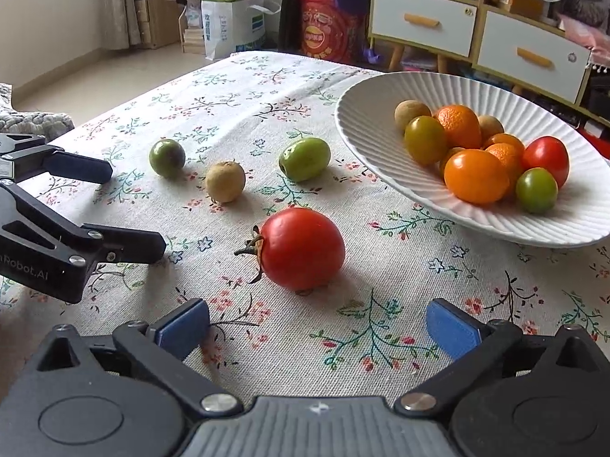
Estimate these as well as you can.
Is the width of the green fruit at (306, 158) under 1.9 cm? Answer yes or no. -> no
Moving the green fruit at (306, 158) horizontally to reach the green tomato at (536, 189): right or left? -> right
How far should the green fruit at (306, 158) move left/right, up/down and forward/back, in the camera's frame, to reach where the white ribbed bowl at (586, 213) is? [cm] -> 17.0 cm right, 3.5 cm down, 5.1 cm back
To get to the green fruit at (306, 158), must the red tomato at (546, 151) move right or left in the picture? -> left
